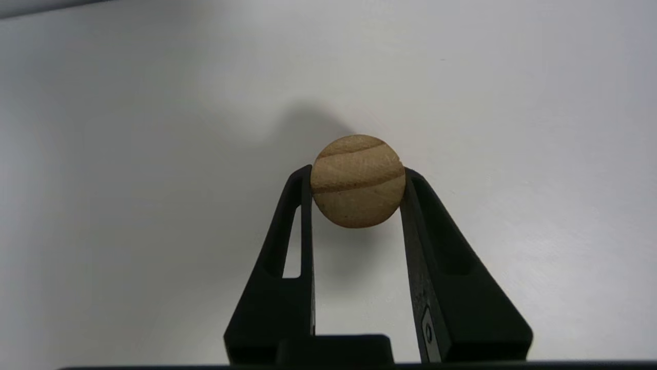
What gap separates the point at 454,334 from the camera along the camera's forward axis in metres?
0.06

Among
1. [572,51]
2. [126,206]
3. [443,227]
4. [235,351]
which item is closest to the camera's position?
[235,351]

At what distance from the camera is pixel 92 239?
0.17m

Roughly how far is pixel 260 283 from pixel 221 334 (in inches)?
4.42

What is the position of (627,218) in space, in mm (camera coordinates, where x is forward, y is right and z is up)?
(146, 134, -16)

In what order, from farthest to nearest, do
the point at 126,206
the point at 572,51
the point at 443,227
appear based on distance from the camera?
the point at 126,206 → the point at 572,51 → the point at 443,227

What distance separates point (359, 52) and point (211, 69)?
7.0 cm

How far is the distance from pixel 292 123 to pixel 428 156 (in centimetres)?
6.4

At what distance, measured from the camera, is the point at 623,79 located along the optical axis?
0.464 ft

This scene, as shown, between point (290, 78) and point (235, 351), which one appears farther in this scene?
point (290, 78)

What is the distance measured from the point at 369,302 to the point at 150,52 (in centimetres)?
16.0

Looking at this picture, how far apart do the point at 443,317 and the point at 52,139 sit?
0.643ft

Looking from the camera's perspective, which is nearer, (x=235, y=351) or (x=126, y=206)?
(x=235, y=351)

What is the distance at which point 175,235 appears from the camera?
0.16m

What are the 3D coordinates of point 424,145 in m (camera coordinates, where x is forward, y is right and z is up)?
(0.150, 0.045, 0.017)

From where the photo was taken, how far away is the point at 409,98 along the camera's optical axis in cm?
14.9

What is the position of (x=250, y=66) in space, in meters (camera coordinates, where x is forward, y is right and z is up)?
(0.155, -0.035, 0.054)

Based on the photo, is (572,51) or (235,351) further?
(572,51)

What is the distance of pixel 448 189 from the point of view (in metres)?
0.15

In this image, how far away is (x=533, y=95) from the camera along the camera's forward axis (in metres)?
0.14

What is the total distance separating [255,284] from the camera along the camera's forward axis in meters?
0.07

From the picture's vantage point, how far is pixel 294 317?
0.07 meters

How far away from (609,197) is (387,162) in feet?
0.37
